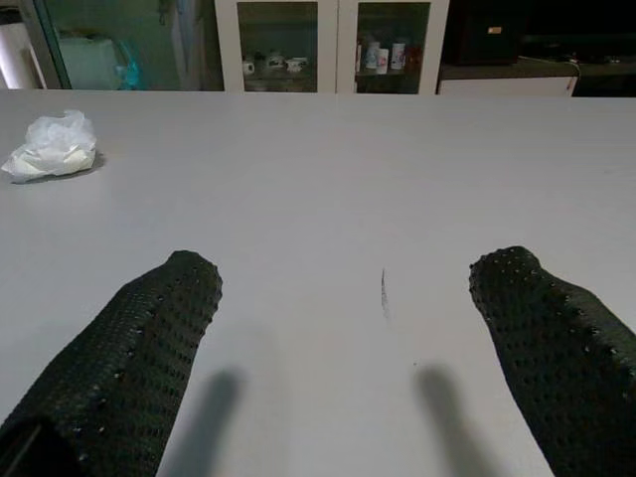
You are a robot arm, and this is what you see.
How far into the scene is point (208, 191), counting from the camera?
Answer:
0.282 m.
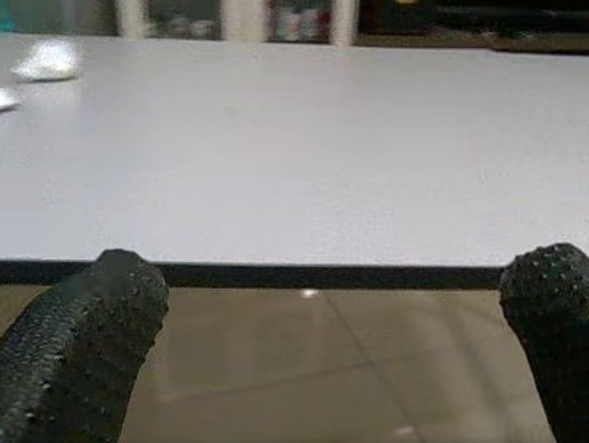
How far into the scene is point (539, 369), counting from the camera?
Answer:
0.091 m.
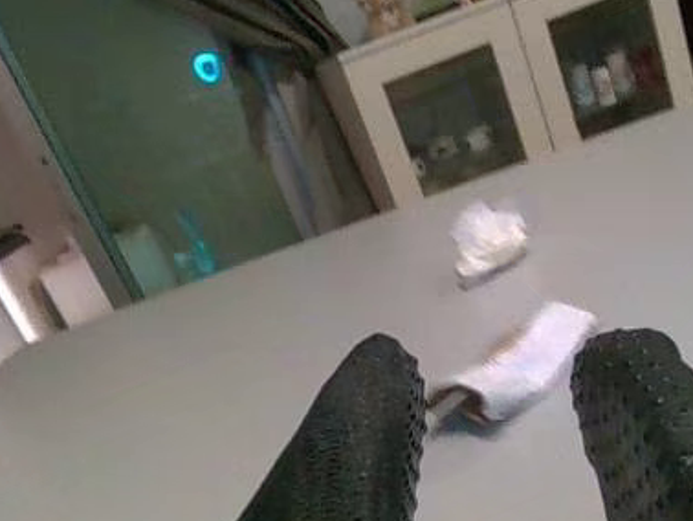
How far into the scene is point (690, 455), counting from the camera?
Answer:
0.063 m.
